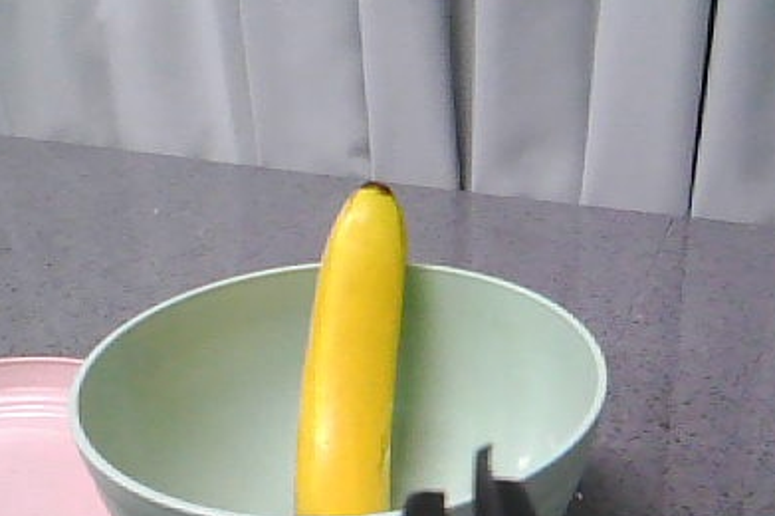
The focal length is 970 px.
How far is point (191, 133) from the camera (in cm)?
94.0
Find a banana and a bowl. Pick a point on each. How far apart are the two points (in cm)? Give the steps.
Banana: at (357, 318), depth ≈ 41.4 cm
Bowl: at (185, 397), depth ≈ 42.3 cm
Offset across the image ≈ 8.3 cm
Depth offset = 42.3 - 41.4 = 0.9 cm
Distance = √(offset across the image² + depth offset²) = √(8.3² + 0.9²) = 8.3 cm
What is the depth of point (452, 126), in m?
0.845
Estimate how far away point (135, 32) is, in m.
0.916
